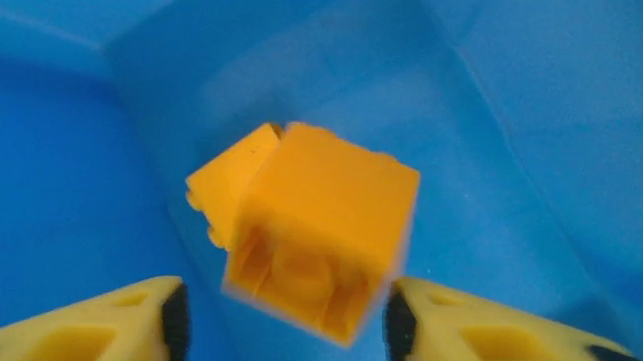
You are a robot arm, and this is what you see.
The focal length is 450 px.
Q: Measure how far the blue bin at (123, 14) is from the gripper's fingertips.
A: 14 centimeters
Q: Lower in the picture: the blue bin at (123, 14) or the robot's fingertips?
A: the robot's fingertips
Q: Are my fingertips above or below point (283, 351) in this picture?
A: above
